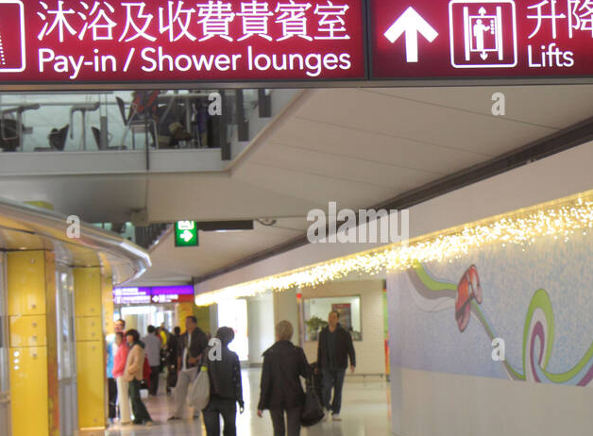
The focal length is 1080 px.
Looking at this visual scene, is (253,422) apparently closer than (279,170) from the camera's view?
No

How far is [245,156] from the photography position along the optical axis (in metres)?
11.6

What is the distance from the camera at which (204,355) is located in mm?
11054

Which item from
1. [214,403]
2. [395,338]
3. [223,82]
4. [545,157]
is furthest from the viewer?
[395,338]

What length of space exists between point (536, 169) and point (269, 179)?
4.00 meters

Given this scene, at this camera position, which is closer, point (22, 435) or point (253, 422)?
point (22, 435)

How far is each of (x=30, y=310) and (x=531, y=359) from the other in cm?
608

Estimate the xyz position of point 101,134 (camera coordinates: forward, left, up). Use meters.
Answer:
(13.28, 2.34, 1.00)

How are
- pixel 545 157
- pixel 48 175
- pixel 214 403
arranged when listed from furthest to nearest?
pixel 48 175 → pixel 214 403 → pixel 545 157

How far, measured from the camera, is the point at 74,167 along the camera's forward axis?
13.2 m

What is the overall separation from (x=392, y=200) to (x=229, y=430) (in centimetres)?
413

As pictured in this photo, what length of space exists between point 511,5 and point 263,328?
3548 centimetres

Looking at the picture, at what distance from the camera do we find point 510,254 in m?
11.2

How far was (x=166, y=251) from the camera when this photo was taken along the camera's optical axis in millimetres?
26274

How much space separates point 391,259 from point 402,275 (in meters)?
0.29

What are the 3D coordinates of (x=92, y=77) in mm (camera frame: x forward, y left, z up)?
(3622, 667, 457)

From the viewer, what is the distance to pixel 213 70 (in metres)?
3.68

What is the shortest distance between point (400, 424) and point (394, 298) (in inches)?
71.9

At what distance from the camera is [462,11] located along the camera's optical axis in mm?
3795

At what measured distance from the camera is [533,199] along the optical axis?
9386 mm

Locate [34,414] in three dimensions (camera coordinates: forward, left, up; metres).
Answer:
(13.05, 3.13, -2.36)

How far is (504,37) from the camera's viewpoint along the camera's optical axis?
12.4 ft

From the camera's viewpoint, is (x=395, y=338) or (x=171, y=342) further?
(x=171, y=342)
